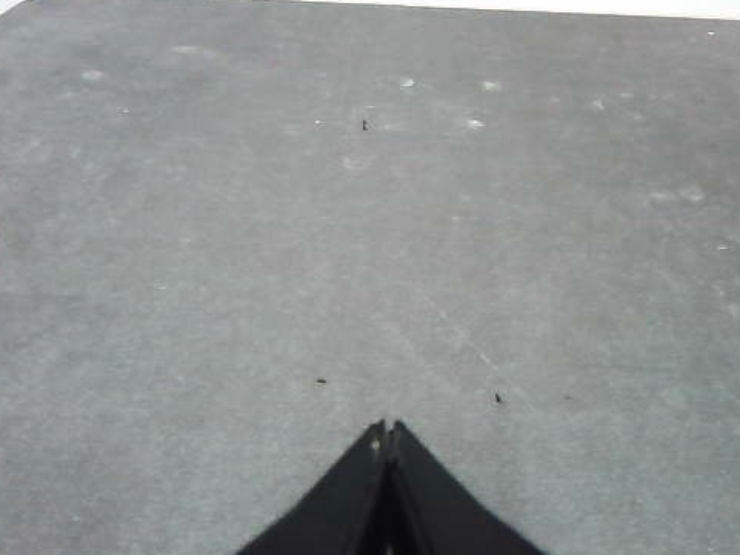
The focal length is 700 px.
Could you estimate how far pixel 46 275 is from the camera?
0.343m

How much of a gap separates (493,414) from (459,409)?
0.044ft

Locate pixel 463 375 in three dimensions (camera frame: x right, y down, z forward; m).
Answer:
(0.039, 0.041, 0.291)

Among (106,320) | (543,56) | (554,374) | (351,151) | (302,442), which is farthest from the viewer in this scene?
(543,56)

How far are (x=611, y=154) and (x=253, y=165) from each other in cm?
23.3

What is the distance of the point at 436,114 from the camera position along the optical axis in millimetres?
508

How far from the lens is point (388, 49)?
23.99 inches

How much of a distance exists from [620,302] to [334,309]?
13.7 centimetres

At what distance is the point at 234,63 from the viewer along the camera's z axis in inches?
22.74

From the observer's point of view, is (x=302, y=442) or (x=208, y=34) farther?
(x=208, y=34)

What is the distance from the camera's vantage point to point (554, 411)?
0.276 metres

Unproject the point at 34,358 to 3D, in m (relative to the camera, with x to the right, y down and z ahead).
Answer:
(-0.140, 0.034, 0.296)

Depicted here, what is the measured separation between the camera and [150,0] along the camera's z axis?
0.704 metres

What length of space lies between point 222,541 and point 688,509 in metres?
0.160

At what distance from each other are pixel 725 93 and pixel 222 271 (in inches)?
16.82

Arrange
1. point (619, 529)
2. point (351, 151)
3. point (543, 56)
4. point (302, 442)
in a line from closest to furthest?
1. point (619, 529)
2. point (302, 442)
3. point (351, 151)
4. point (543, 56)

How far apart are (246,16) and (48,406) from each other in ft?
1.636

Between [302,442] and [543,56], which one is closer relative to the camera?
[302,442]

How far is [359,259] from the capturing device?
359 mm

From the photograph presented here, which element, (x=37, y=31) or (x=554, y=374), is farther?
(x=37, y=31)

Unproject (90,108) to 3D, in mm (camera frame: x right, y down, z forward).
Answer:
(-195, -118, 500)

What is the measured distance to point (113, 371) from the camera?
29.0 centimetres

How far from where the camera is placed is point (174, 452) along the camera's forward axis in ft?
0.841
